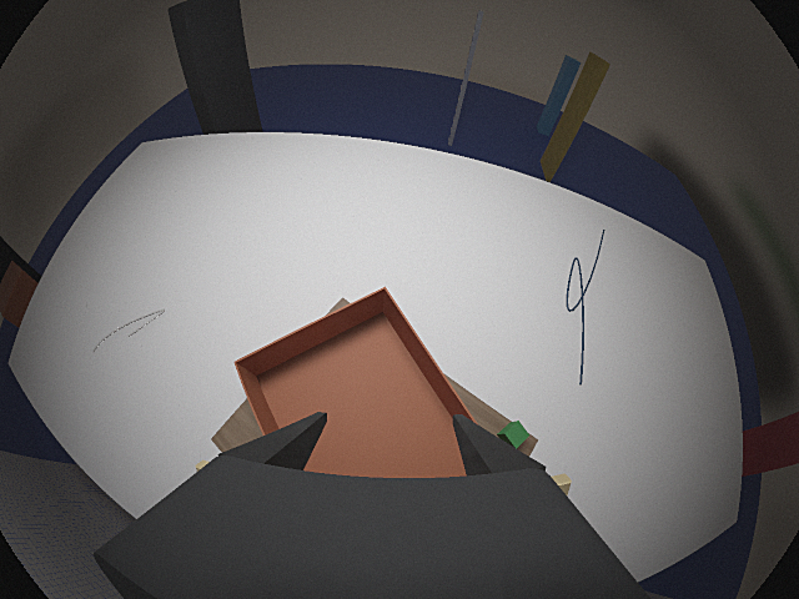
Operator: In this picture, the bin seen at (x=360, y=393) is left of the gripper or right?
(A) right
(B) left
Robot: (B)
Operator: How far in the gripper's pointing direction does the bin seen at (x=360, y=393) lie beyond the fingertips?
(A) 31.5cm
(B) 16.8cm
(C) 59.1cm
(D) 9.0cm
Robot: (B)
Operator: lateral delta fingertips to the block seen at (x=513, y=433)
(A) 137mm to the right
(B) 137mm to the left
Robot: (A)
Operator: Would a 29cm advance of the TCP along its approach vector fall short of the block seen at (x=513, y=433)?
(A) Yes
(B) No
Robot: (B)
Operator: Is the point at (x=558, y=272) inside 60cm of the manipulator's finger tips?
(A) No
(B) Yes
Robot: (B)
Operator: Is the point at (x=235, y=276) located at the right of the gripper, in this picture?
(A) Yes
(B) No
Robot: (B)
